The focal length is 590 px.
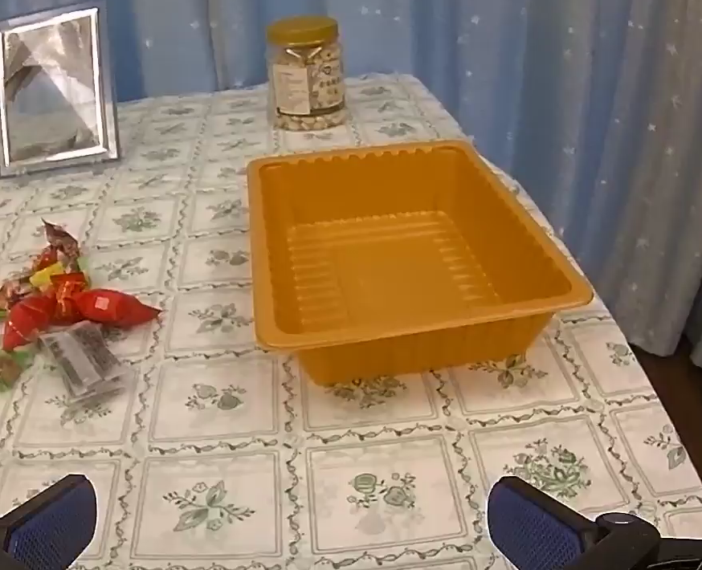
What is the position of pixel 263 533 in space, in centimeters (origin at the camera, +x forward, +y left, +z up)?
(30.5, 4.6, -13.4)

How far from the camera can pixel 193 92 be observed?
0.948 metres

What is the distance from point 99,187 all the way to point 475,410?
1.641 ft

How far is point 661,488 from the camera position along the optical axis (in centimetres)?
31.5

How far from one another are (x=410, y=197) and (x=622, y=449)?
0.318 metres

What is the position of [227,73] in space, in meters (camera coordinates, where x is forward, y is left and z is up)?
(0.963, 0.201, 0.361)

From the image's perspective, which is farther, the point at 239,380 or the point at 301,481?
the point at 239,380

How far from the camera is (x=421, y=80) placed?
40.70 inches

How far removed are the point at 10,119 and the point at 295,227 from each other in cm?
42.4

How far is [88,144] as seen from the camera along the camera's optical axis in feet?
2.243

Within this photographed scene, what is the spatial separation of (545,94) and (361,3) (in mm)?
385

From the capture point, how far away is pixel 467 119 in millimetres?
1135

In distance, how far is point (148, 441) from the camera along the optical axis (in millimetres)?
358

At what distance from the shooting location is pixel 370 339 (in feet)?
1.132

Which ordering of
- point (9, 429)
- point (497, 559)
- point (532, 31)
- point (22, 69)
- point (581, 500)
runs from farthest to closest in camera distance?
point (532, 31) → point (22, 69) → point (9, 429) → point (581, 500) → point (497, 559)

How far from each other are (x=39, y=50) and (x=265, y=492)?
0.628 m

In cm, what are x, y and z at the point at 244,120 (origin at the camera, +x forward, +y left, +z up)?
(81.2, 14.4, 23.1)

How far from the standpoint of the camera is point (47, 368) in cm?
41.2

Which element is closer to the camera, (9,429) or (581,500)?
(581,500)

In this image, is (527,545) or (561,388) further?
(561,388)

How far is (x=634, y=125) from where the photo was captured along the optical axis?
3.900 ft

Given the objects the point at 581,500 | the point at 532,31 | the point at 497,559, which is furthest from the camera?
the point at 532,31

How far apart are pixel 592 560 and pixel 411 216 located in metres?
0.517
